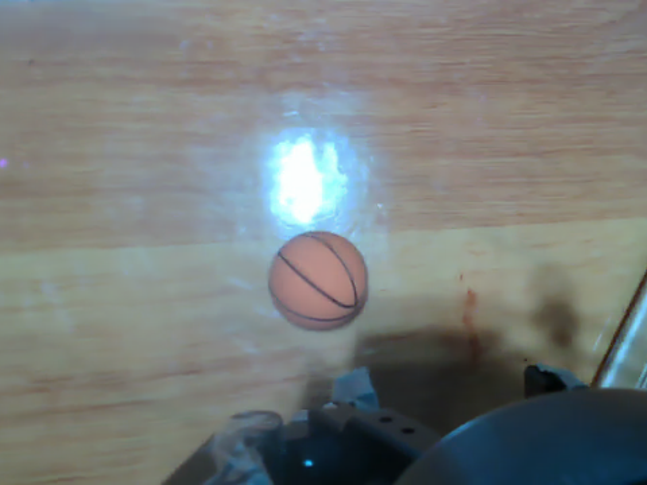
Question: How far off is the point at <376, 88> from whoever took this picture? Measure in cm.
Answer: 40.4

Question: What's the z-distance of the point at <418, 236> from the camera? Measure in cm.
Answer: 40.3

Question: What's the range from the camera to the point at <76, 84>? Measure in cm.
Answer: 40.5

